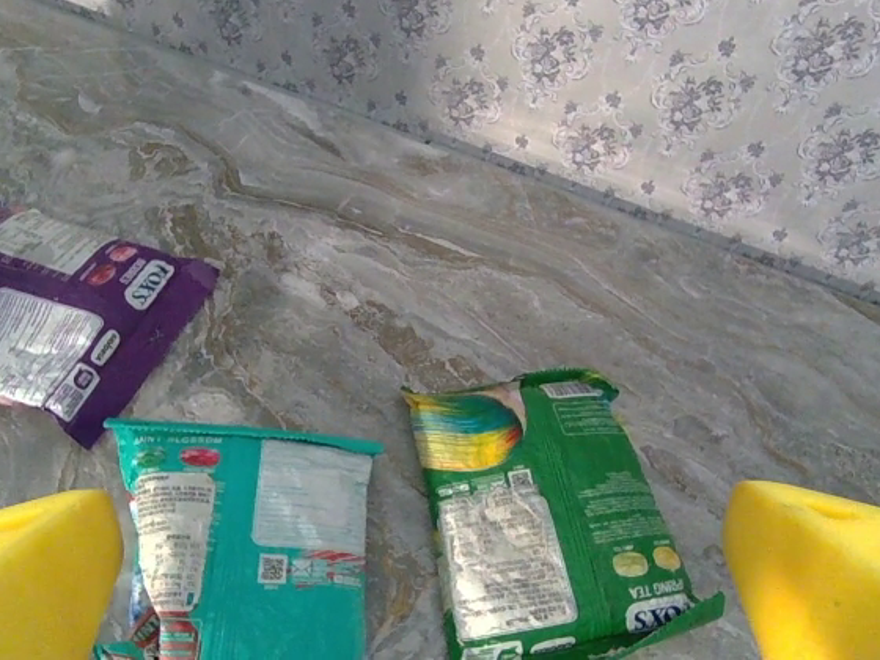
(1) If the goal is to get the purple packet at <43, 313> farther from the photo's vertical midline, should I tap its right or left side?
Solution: right
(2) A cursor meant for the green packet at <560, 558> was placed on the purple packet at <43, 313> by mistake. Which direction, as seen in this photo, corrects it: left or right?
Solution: right
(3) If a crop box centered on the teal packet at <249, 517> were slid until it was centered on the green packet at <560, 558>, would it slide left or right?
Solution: right
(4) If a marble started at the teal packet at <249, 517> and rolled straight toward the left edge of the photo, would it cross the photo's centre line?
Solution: no
